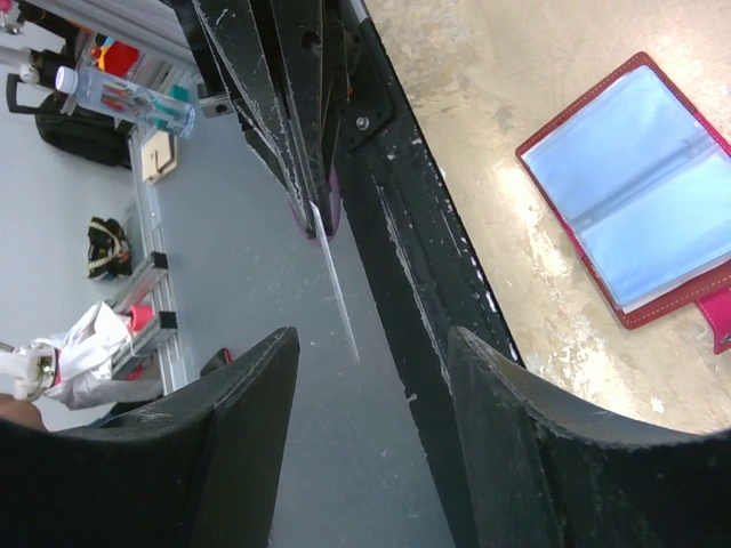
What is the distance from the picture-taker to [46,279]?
2164mm

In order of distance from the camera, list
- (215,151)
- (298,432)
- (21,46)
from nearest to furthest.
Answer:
(298,432) < (215,151) < (21,46)

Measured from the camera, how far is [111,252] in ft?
7.55

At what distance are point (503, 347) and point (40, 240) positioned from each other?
2.59 m

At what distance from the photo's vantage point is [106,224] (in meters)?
2.36

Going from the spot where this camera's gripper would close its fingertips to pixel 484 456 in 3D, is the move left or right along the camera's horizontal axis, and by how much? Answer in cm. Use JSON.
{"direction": "right", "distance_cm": 2.6}

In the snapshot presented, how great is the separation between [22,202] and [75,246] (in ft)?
1.03

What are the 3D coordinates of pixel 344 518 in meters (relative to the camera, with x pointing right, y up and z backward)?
(-0.030, -0.236, -0.443)

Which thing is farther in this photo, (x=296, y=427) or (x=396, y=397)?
(x=296, y=427)

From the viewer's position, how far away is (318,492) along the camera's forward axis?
47.0 centimetres

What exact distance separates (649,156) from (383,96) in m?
0.25

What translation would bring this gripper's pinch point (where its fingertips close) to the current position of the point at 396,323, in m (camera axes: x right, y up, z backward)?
(0.022, -0.021, -0.266)

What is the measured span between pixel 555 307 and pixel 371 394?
0.629ft

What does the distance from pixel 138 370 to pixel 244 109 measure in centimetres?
71.2

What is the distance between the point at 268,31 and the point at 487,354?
15.3 cm

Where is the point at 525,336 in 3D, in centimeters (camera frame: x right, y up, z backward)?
(11.5, -4.2, -34.1)

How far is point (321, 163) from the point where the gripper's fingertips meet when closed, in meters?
0.09

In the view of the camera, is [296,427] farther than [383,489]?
Yes

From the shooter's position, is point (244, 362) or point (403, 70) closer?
point (244, 362)

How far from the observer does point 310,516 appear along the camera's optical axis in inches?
18.75

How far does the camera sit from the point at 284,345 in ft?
0.42

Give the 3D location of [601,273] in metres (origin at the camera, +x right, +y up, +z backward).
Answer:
(0.150, 0.005, -0.296)

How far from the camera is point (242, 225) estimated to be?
601 mm

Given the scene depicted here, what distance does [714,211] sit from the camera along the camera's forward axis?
0.26 metres

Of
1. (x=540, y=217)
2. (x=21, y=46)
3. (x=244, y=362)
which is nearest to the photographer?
(x=244, y=362)

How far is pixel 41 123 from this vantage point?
2.35 metres

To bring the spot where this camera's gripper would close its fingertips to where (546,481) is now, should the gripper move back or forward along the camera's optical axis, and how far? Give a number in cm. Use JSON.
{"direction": "back", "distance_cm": 8.5}
